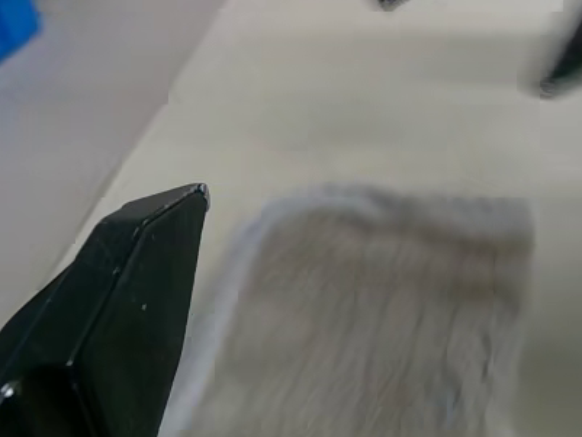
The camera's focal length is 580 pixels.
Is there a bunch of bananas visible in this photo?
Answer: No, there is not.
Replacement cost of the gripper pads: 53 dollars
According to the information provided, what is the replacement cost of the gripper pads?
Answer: 53 dollars.
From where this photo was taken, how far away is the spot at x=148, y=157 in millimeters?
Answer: 340 mm or so.
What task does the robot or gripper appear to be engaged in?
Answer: Possibly handling a cloth.
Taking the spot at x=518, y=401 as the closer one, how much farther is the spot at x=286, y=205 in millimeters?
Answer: Roughly 89 mm.
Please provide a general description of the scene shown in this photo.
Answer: A greyish-beige cloth with a lighter border lies on a pale, cream-coloured surface, and much of the view is blurred. A black, angular gripper finger extends from the lower left, and other dark tips are visible near the top and right edges. A bright blue object is partly visible in the upper left corner.
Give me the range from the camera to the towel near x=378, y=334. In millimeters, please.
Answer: It's 229 mm away.
